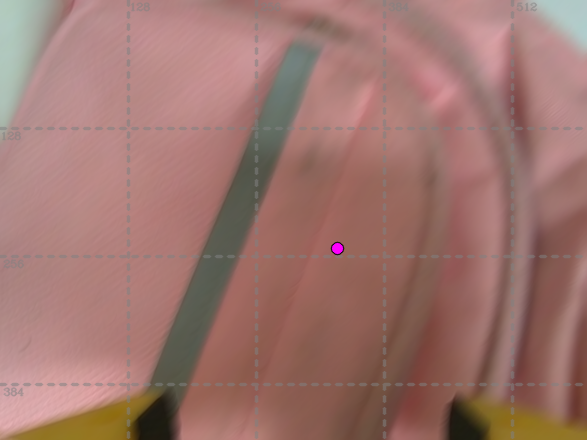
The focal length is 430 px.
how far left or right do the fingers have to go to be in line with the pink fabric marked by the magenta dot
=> 0.8 centimetres right
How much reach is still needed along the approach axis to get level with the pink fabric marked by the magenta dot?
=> 4.0 centimetres
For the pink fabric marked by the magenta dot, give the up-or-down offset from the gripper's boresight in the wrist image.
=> 2.3 centimetres up
